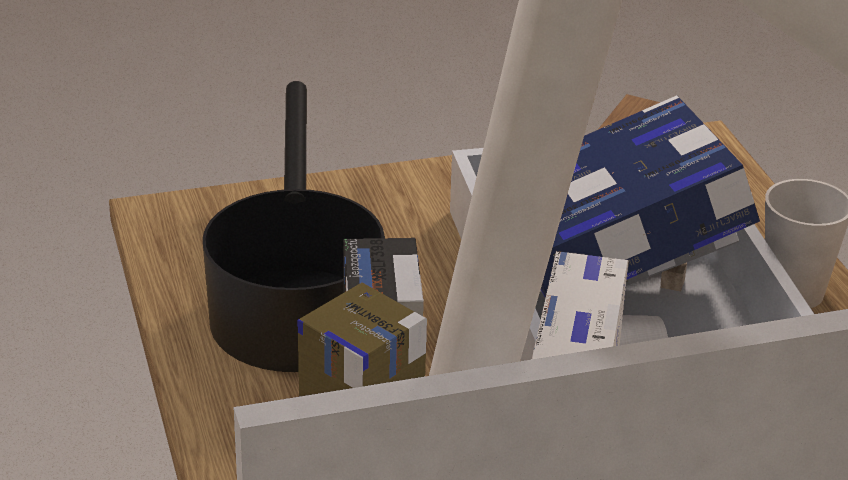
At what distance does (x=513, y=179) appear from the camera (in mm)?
1071

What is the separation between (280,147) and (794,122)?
1.082 m

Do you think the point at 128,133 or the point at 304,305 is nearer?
the point at 304,305

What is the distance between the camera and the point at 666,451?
1.130 meters

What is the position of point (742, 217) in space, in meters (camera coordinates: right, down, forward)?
(0.288, -0.020, 1.602)

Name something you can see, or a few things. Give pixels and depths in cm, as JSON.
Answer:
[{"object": "cube", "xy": [674, 278], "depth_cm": 175.1}, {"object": "pot", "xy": [279, 255], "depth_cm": 176.0}]

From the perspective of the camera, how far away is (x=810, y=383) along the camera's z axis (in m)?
1.133

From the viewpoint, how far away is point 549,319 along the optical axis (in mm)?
1348

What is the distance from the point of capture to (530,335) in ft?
5.184

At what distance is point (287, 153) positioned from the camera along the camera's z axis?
5.803 ft

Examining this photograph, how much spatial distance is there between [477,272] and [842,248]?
7.678 feet

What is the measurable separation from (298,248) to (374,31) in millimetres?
2329

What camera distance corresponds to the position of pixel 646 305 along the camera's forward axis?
1.736 m

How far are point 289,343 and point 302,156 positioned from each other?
0.229 m

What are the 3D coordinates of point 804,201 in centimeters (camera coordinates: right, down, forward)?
(37.5, -3.8, 174.9)

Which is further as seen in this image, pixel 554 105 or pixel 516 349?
pixel 516 349

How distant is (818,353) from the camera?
1.121 meters

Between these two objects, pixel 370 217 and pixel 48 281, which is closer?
pixel 370 217
